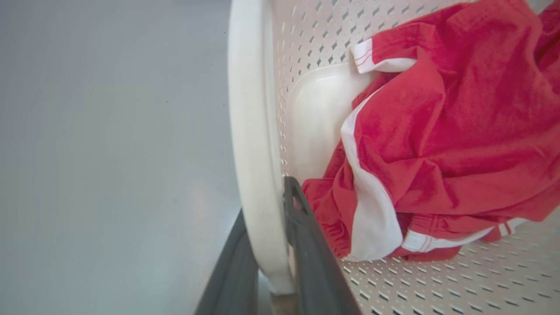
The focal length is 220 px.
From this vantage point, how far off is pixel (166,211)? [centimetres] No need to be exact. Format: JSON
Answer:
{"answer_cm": 37}
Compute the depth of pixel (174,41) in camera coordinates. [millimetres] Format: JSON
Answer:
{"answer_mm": 422}
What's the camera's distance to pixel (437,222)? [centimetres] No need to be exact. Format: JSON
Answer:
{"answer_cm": 16}
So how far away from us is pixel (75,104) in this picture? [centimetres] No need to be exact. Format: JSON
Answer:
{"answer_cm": 41}
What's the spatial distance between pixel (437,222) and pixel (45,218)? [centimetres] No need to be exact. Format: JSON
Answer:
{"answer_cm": 59}
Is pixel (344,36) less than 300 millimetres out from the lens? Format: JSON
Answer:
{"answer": true}
